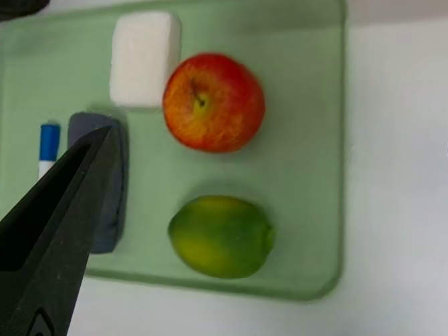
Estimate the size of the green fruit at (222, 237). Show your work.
True size ≈ 8.0 cm
Opposite edges: (170, 224), (270, 249)
Size in pixels = sqrt((270 - 170)^2 + (249 - 224)^2) = 103 px
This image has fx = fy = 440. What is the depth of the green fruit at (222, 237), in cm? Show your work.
Depth = focal length * true size / size in pixels = 440 * 8.0 / 103 = 34.2 cm
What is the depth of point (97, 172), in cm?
10.4
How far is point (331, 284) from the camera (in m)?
0.346
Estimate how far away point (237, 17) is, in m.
0.386
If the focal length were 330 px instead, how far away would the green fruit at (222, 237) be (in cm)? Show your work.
Depth = focal length * true size / size in pixels = 330 * 8.0 / 103 = 25.6 cm
